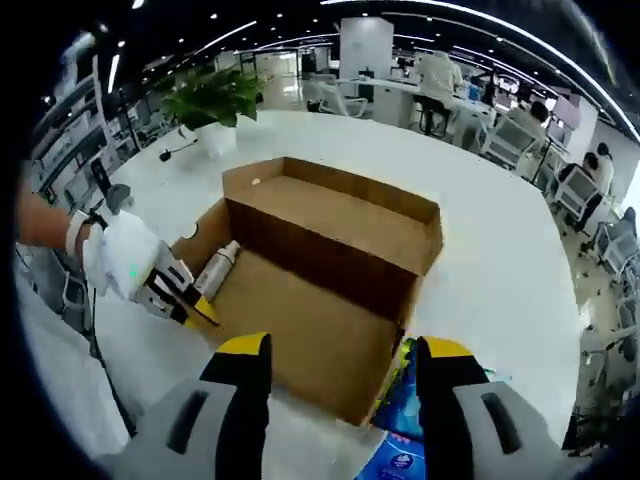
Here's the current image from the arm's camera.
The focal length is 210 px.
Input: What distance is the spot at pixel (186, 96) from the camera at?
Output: 0.385 m
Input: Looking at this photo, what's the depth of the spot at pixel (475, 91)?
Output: 1.938 m
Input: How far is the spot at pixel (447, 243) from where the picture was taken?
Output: 0.350 m
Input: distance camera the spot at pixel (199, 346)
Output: 0.226 m
